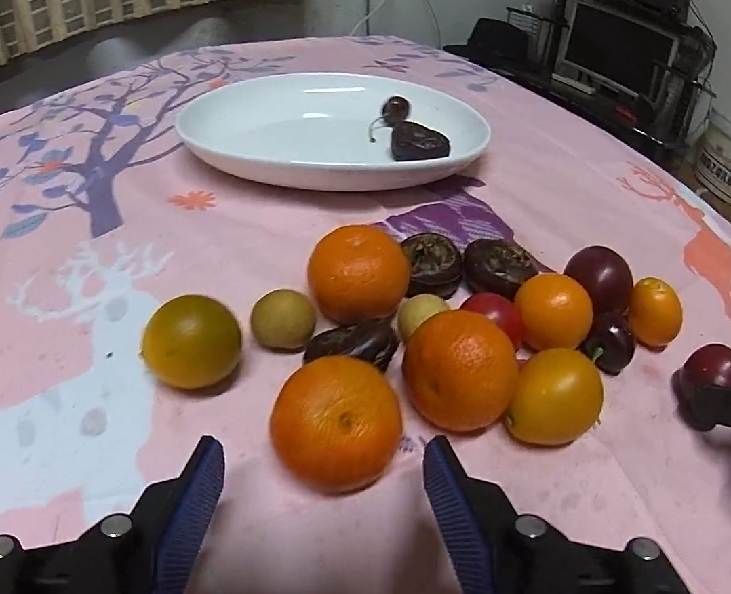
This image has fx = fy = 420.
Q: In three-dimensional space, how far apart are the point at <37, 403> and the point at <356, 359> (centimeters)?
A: 14.3 cm
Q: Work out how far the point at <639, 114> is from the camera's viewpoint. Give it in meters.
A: About 0.884 m from the camera.
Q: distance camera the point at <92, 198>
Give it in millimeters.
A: Depth: 257 mm.
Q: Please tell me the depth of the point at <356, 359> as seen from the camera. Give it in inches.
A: It's 5.3 in away.
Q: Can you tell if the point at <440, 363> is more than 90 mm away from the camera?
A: yes
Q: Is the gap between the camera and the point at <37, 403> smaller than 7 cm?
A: no
